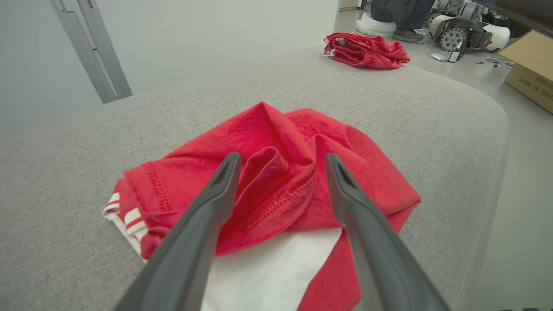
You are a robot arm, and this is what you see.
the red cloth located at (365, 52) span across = 0.058 metres
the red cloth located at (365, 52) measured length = 0.186 metres
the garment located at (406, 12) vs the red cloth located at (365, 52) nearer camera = The red cloth
